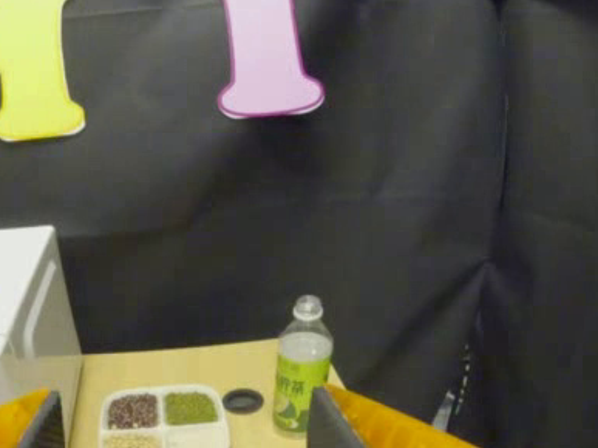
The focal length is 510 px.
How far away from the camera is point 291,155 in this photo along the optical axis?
830 mm

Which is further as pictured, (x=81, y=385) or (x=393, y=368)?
(x=393, y=368)

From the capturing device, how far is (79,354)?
0.671 m

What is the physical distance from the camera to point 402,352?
1.058 meters

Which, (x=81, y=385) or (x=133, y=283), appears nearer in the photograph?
(x=81, y=385)

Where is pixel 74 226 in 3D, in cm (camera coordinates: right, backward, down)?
(-36.8, -75.5, 0.6)

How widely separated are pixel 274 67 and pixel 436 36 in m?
0.312

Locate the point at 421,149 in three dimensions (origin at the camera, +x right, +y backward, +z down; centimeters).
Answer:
(22.9, -87.8, -15.0)

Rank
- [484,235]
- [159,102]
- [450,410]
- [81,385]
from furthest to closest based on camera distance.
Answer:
[450,410]
[484,235]
[159,102]
[81,385]

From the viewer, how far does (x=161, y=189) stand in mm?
782

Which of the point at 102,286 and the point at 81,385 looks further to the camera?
the point at 102,286

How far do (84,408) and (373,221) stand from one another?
0.607m

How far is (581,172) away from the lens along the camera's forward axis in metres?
0.722

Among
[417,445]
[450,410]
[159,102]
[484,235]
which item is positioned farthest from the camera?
[450,410]

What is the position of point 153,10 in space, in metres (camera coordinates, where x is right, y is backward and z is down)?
(-0.213, -0.690, -0.387)

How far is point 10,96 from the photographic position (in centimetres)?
65.7

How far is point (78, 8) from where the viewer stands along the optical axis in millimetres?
651

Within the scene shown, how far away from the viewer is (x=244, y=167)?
81.1 centimetres

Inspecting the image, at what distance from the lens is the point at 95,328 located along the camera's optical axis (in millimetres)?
823

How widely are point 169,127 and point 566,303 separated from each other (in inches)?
30.70

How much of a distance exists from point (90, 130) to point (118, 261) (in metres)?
0.259

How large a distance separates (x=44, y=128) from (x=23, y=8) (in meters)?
0.232

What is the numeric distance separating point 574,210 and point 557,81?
0.242 metres
